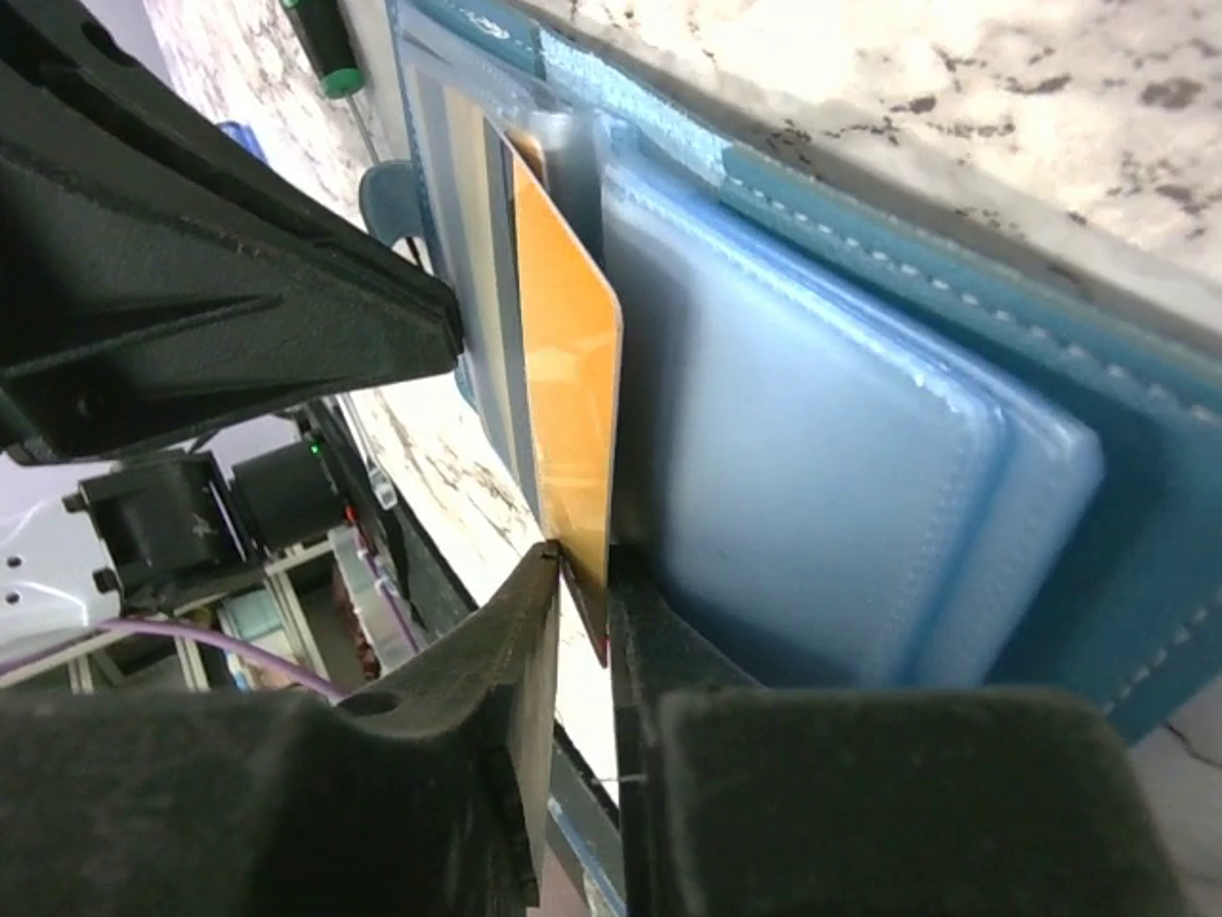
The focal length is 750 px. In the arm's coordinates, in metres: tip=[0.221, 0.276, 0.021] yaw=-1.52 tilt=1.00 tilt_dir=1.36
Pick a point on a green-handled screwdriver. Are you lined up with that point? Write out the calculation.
Green-handled screwdriver: at (325, 33)
Going straight down, the gripper lands at: (596, 557)
Gap right in the picture ≈ -0.110 m
Gap up in the picture ≈ 0.083 m
Picture right, in the arm's axes = (cos(yaw), sin(yaw)) = (cos(-1.52), sin(-1.52)) = (0.051, -0.999)
Picture up, in the arm's axes = (-sin(yaw), cos(yaw)) = (0.999, 0.051)
Move = gap right · picture right + gap up · picture up = -0.110 · (0.051, -0.999) + 0.083 · (0.999, 0.051) = (0.077, 0.114) m
Target = tip + move = (0.221, 0.276) + (0.077, 0.114) = (0.298, 0.390) m
Distance to move = √(0.077² + 0.114²) = 0.138 m
Lined up (within 0.02 m)? 0.138 ≥ 0.02, so no
